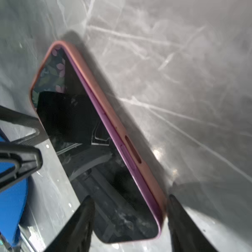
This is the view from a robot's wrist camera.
In this image, the depth of the phone at (x=74, y=122) is roughly 4.4 inches.
The spot at (x=160, y=143) sits 3.8 inches from the camera.
The depth of the spot at (x=116, y=35) is 3.7 inches.
The actual distance between the spot at (x=160, y=143) and the phone at (x=74, y=122) is close to 2.7 inches.
The spot at (x=249, y=214) lies at roughly 3.1 inches from the camera.
